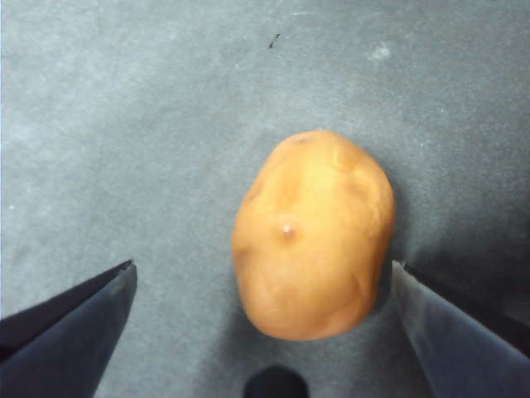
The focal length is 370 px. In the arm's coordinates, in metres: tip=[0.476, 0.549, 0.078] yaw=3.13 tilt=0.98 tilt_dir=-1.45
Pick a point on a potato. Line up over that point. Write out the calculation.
Potato: pixel (314, 231)
Where the gripper would land: (271, 270)
Error right in the image: about 0.017 m
Error up in the image: about 0.007 m
Image right, in the arm's axes = (cos(yaw), sin(yaw)) = (cos(3.13), sin(3.13)) = (-1.000, 0.012)
Image up, in the arm's axes = (-sin(yaw), cos(yaw)) = (-0.012, -1.000)
Move = error right * image right + error up * image up = 0.017 * (-1.000, 0.012) + 0.007 * (-0.012, -1.000) = (-0.017, -0.007) m
Goal = tip + move = (0.476, 0.549) + (-0.017, -0.007) = (0.459, 0.542) m
Distance to move = sqrt((-0.017)^2 + (-0.007)^2) = 0.018 m
Lined up to begin with (within 0.02 m)? 0.018 < 0.02, so yes
